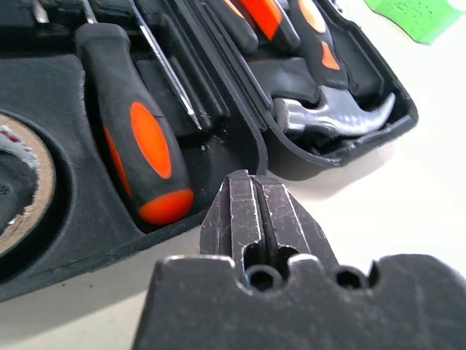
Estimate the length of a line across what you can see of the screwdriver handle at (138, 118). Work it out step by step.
Actual size ~ 2.2 cm
Opposite edges: (105, 132), (160, 110)
Size in pixels = sqrt((160 - 105)**2 + (132 - 110)**2) = 59 px
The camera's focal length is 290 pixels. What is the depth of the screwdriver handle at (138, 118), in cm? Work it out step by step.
Distance from the camera = focal length * actual size / size in pixels = 290 * 2.2 / 59 = 10.8 cm
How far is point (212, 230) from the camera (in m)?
0.072
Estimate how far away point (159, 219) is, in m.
0.105
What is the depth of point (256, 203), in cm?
7.5
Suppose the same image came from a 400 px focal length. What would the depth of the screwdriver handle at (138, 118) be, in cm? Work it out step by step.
Distance from the camera = focal length * actual size / size in pixels = 400 * 2.2 / 59 = 14.9 cm
